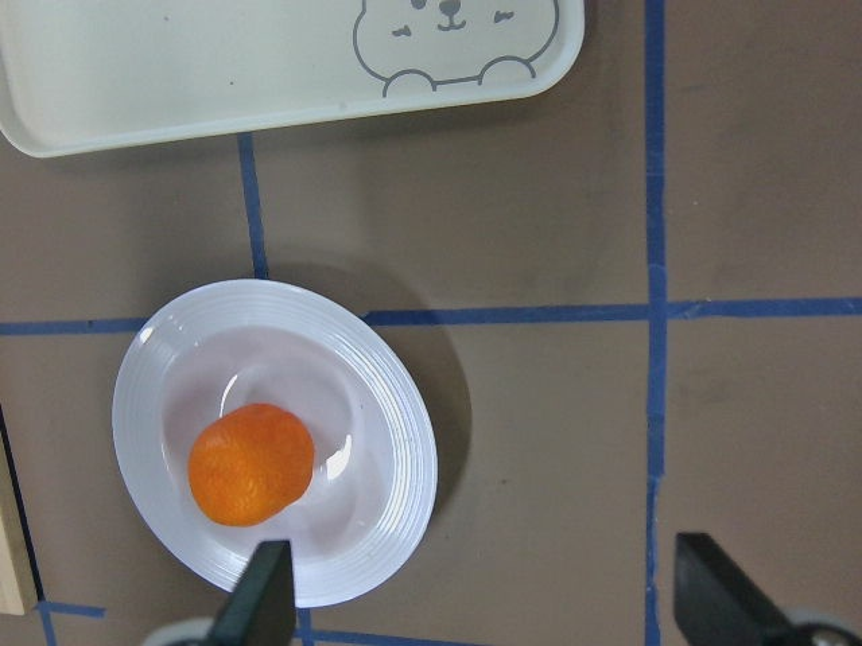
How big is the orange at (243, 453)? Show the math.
Real size ≈ 6.6 cm
Edge pixels: (220, 418), (280, 509)
Apparent size = sqrt((280 - 220)^2 + (509 - 418)^2) = 109 px
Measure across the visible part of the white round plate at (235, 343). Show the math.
Real size ≈ 22.2 cm
Edge pixels: (114, 403), (435, 478)
Apparent size = sqrt((435 - 114)^2 + (478 - 403)^2) = 330 px
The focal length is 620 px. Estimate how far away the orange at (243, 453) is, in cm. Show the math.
Depth = focal length * real size / apparent size = 620 * 6.6 / 109 = 37.5 cm
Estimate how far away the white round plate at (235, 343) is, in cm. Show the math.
Depth = focal length * real size / apparent size = 620 * 22.2 / 330 = 41.7 cm
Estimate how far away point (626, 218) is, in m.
0.350
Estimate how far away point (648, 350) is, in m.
0.364
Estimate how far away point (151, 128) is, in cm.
39.7
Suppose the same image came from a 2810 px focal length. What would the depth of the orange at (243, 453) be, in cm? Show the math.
Depth = focal length * real size / apparent size = 2810 * 6.6 / 109 = 170.1 cm
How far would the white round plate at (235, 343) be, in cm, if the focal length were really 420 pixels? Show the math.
Depth = focal length * real size / apparent size = 420 * 22.2 / 330 = 28.3 cm
